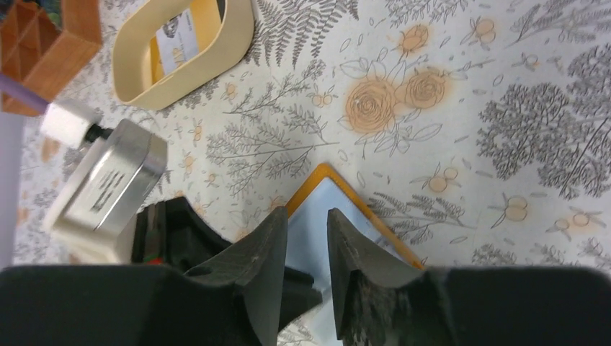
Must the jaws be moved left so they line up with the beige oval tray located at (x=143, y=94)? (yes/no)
Yes
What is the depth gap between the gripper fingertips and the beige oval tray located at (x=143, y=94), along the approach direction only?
Close to 19.1 centimeters.
